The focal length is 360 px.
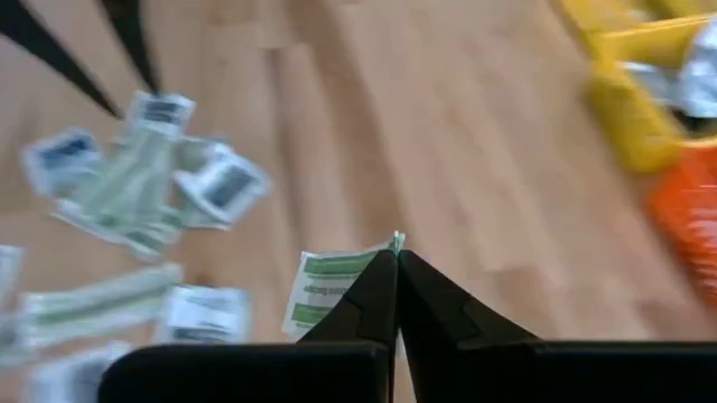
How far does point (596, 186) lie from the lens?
289 millimetres

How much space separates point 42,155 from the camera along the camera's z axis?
0.280 m

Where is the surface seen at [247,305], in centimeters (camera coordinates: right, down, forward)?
(-7.6, 6.8, 23.8)

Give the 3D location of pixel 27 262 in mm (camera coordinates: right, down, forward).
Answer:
(-228, 41, 244)

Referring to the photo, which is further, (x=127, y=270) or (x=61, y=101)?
(x=61, y=101)

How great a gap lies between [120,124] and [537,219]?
0.340 meters

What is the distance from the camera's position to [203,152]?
0.941 ft

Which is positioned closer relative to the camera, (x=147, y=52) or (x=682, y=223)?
(x=147, y=52)

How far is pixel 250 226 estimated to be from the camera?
0.863ft

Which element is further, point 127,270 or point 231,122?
point 231,122

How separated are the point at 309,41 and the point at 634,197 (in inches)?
12.30

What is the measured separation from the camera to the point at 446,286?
0.080 meters

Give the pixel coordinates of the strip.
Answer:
[331,286]

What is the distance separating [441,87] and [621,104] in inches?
5.58

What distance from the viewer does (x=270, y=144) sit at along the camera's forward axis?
295 millimetres

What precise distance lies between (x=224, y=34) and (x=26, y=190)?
0.209 metres

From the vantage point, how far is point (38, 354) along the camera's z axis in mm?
218

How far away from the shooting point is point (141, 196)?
0.267m
